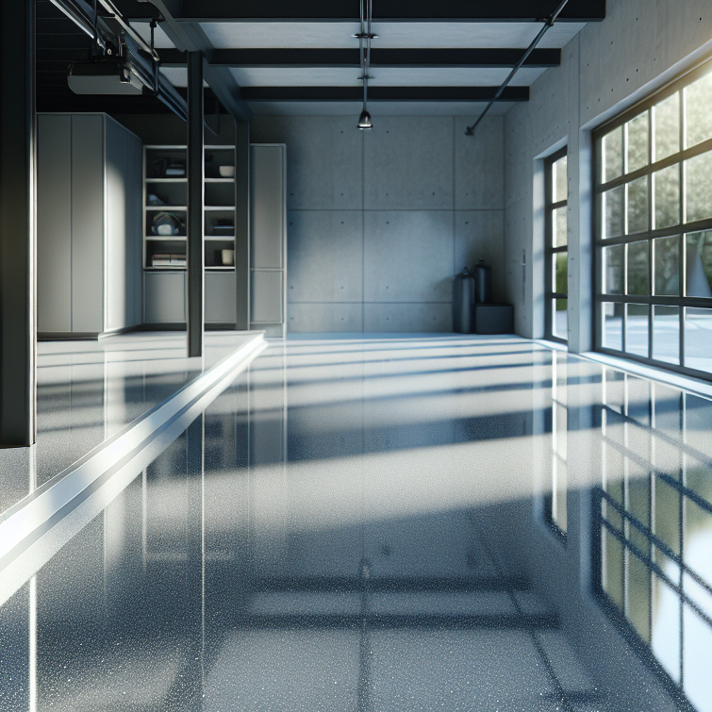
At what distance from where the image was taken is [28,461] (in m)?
3.57

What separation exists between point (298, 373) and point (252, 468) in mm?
4329

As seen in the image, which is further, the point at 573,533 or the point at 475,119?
the point at 475,119

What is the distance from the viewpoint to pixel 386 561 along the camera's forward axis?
99.0 inches

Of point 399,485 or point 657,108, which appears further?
point 657,108

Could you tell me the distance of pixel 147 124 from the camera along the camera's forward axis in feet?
46.2

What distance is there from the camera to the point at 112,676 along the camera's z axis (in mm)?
1756

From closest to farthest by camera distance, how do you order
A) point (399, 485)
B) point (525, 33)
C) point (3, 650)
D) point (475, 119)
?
point (3, 650) < point (399, 485) < point (525, 33) < point (475, 119)

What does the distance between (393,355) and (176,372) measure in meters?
3.83

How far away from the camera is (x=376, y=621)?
2.06 meters

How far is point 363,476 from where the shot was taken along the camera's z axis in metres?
3.71

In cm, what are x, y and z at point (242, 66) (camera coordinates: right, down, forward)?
(-137, -350, 1043)

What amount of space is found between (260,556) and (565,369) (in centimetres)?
626

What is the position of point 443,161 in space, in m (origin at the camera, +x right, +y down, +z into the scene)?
(1.49, -3.29, 14.57)

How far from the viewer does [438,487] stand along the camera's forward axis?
351cm

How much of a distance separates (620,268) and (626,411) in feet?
13.0

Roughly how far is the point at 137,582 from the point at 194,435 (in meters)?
2.47

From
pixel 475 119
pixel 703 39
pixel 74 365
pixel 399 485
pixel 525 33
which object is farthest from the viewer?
pixel 475 119

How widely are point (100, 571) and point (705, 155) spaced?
20.1 ft

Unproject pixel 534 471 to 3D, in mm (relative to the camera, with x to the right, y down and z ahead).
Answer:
(785, 507, 3774)

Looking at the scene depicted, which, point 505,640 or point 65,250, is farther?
point 65,250

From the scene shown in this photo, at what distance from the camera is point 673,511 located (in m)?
3.03

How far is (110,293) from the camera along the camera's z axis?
11.6m
